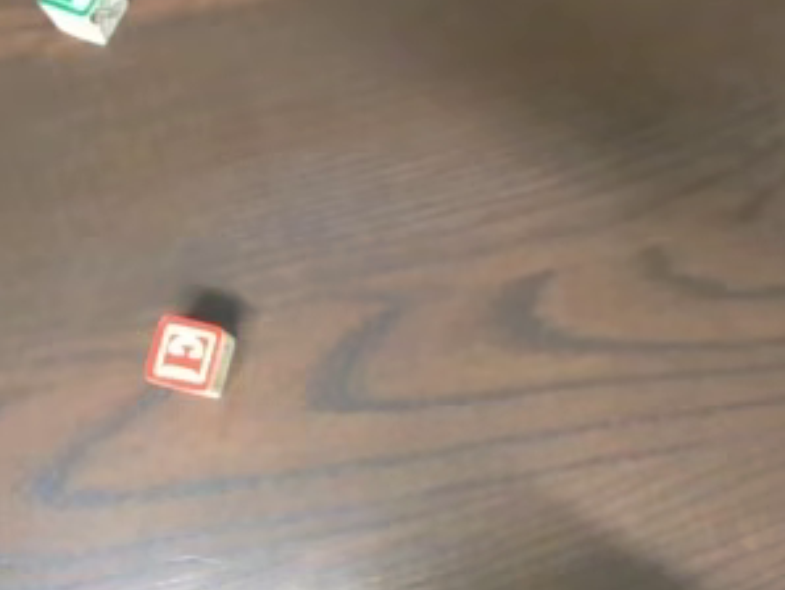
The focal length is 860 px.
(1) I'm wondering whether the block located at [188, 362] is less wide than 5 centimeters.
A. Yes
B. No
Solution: A. Yes
